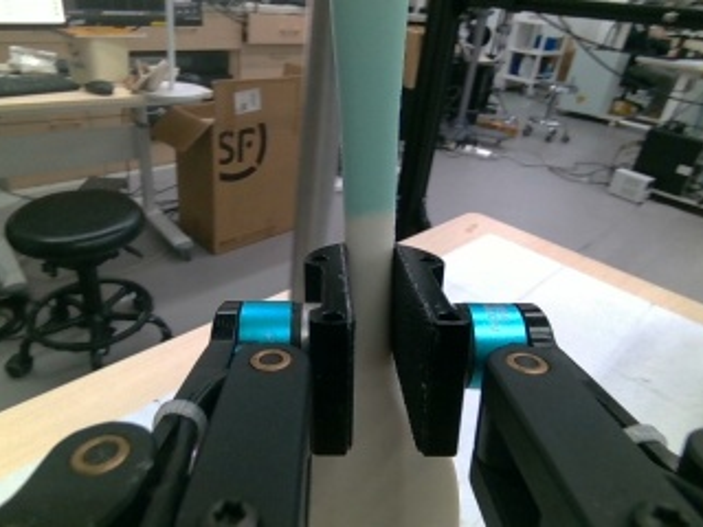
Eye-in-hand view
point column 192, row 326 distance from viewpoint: 1.511 metres.
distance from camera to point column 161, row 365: 0.469 metres.
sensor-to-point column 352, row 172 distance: 0.092 metres.
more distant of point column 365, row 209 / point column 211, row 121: Point column 211, row 121.
